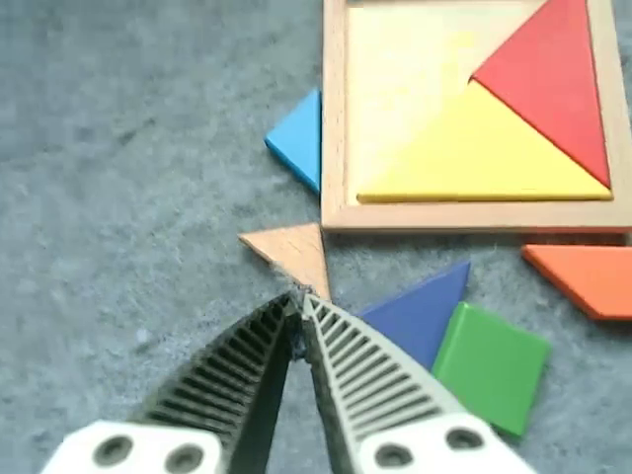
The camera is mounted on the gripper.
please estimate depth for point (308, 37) I'd estimate 0.212m.
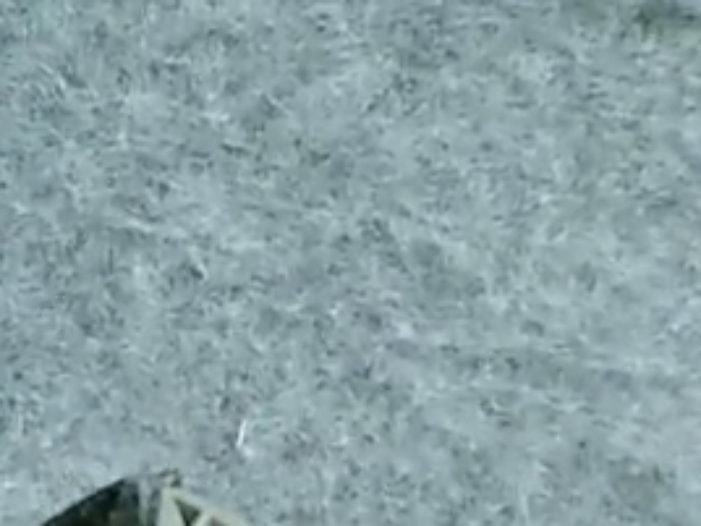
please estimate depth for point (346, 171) I'd estimate 0.158m.
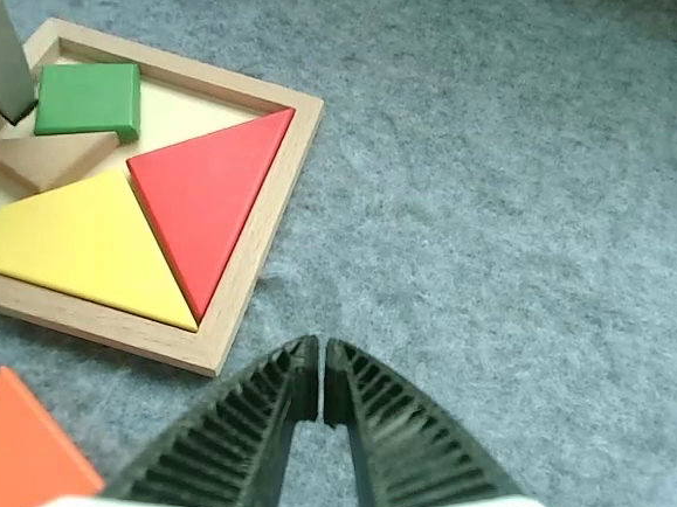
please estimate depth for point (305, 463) I'd estimate 0.160m.
